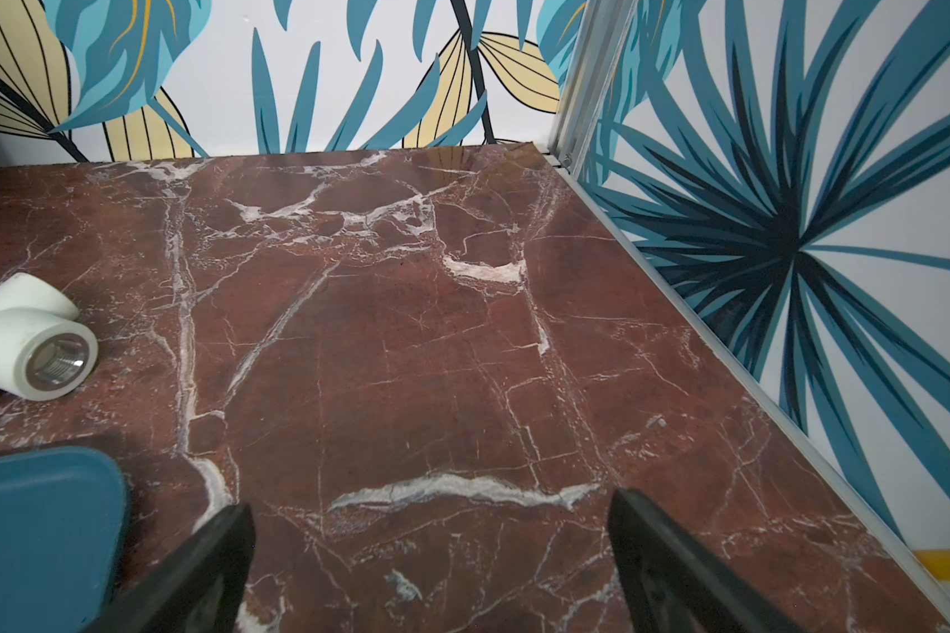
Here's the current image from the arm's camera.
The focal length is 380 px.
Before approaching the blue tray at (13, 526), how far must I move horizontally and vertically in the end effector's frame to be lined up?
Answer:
Move 174 millimeters left and 61 millimeters down.
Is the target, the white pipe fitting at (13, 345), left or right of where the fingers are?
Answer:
Left.
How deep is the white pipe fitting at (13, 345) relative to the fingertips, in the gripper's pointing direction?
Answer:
Something like 82 millimeters.
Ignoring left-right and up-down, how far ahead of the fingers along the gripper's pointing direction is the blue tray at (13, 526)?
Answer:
It's 35 millimeters.
